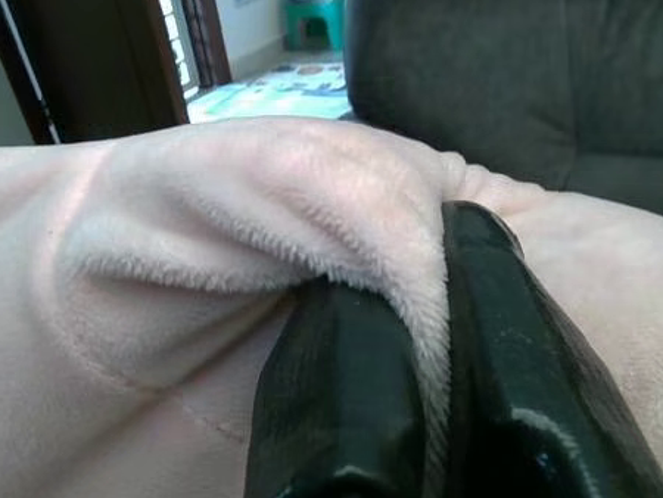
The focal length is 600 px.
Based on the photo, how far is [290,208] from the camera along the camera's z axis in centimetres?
7.1

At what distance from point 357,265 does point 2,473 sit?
7.0cm

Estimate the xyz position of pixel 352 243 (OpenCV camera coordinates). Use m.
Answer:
(0.002, -0.001, 0.068)

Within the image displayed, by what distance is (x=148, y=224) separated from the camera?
0.264ft

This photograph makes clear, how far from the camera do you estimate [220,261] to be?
0.07m

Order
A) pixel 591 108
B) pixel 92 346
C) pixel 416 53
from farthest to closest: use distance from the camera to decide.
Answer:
pixel 416 53 → pixel 591 108 → pixel 92 346

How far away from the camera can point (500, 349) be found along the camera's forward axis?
0.198ft

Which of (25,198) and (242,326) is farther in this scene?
(25,198)

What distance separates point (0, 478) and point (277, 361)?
0.06 m

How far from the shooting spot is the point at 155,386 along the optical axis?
0.09 meters

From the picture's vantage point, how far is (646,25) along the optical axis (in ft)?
2.01

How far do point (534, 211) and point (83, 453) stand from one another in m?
0.09

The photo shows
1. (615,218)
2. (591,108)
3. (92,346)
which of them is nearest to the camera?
(92,346)

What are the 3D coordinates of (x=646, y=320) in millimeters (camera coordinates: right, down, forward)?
(44, 10, 85)

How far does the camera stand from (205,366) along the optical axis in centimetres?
8.7

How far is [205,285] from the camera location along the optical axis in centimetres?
7.5

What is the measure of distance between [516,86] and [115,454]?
26.07 inches

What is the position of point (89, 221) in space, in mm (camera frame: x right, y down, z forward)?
(-36, -4, 86)

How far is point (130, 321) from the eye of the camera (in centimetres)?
8.2

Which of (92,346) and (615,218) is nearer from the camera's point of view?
(92,346)

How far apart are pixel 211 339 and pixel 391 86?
28.03 inches

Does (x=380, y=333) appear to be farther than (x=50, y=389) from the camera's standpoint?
No

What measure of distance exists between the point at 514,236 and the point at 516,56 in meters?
0.64
